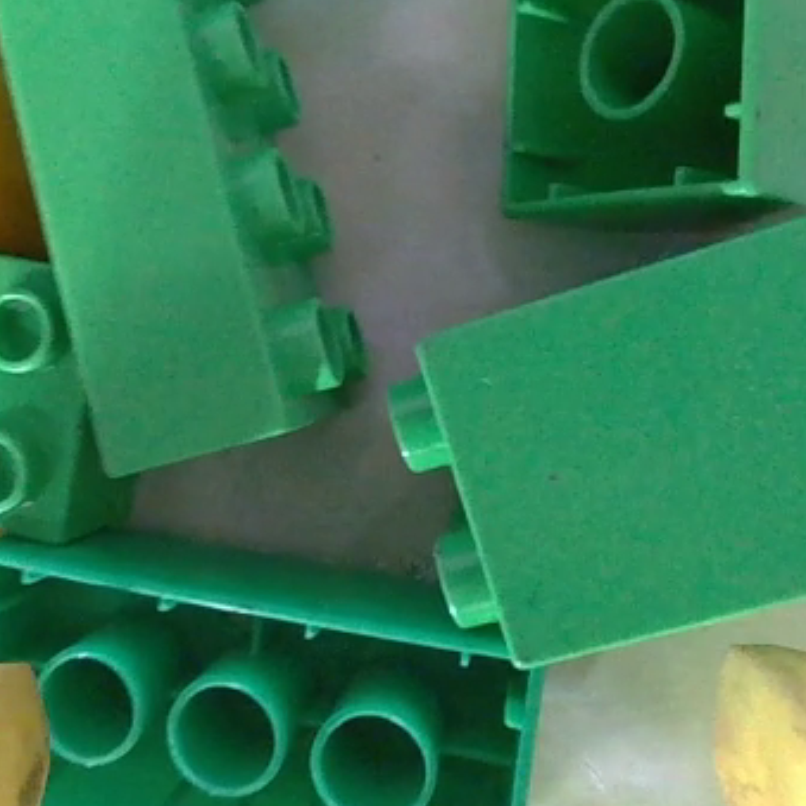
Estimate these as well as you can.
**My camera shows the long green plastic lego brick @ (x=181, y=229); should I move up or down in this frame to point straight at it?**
Up.

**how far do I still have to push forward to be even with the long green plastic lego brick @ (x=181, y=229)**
0.016 metres.

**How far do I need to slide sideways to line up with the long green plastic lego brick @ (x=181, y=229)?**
Left by 0.019 metres.

